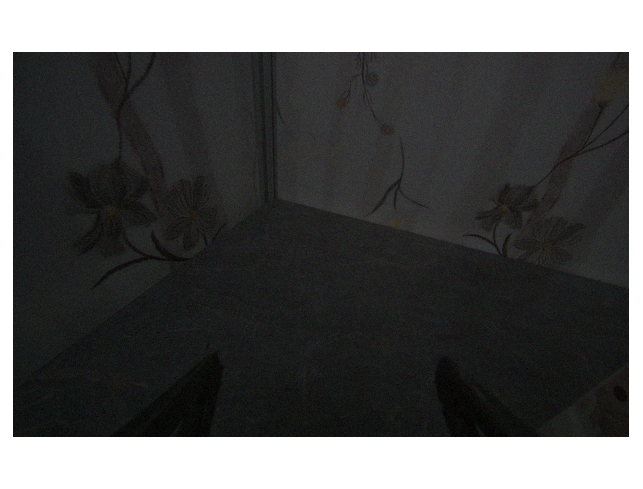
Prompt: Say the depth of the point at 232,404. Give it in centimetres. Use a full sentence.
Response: From the lens, the point at 232,404 is about 17.7 cm away.

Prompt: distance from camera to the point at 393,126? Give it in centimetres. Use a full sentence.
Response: In camera coordinates, the point at 393,126 has a depth of 41.1 cm.

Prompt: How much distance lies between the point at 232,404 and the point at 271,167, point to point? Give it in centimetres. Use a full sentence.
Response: The direct distance between the point at 232,404 and the point at 271,167 works out to 43.0 cm.

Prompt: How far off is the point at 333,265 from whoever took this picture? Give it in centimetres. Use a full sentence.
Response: Along the camera's viewing axis, the point at 333,265 is 33.4 cm out.

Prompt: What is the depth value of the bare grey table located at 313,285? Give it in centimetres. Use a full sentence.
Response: The camera is separated from the bare grey table located at 313,285 by 29.4 cm.

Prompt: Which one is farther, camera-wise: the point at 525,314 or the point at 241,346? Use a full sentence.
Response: Out of the point at 525,314 and the point at 241,346, the one further from the camera is the point at 525,314.

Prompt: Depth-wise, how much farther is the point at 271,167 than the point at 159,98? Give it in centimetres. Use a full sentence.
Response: From the camera, the point at 271,167 is more distant than the point at 159,98 by 23.3 cm.

